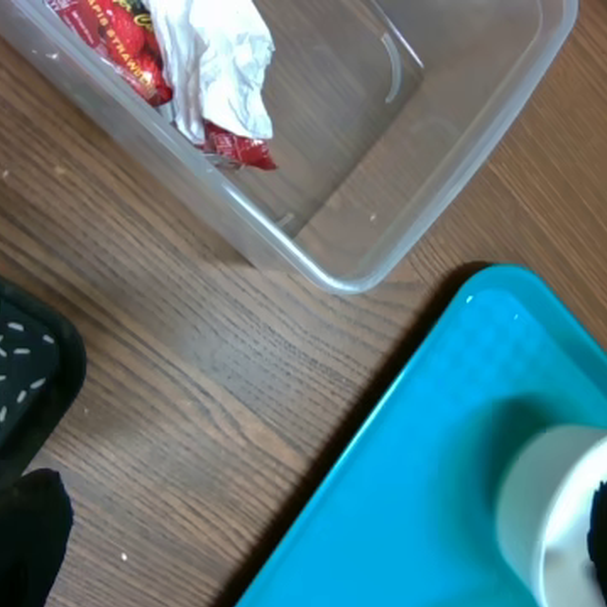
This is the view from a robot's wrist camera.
Query: In gripper-forward terms, how far away is the teal tray located at (508,374) from the tips?
Result: 23.0 cm
Query: How far the fingers are from the white bowl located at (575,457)?
Result: 27.4 cm
Query: left or right of the jaws: the black tray located at (53,362)
Result: left
Query: What lateral offset separates the teal tray located at (508,374) from the gripper's fingertips?
Result: 11.5 cm right
